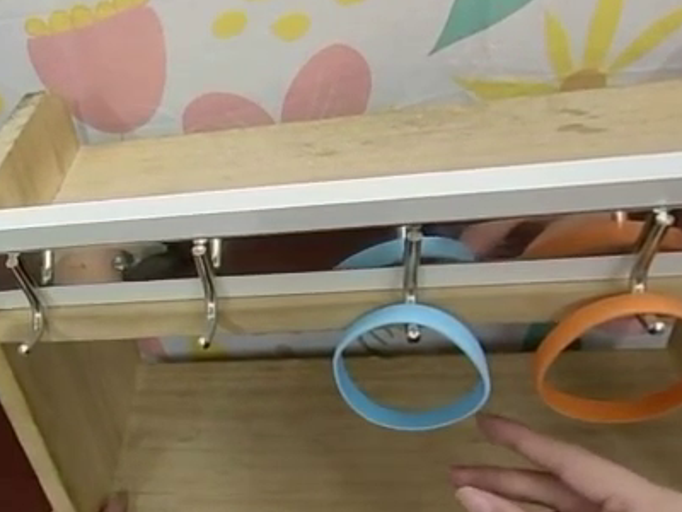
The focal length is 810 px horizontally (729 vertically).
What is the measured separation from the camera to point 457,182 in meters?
0.308

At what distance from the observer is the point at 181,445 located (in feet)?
1.821

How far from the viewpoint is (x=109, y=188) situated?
1.475ft

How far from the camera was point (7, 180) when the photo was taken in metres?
0.385

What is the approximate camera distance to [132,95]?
0.519m

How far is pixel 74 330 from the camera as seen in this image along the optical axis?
0.354 metres

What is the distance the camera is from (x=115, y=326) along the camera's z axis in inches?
13.78

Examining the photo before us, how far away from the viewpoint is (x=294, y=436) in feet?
1.844

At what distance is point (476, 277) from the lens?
351 millimetres
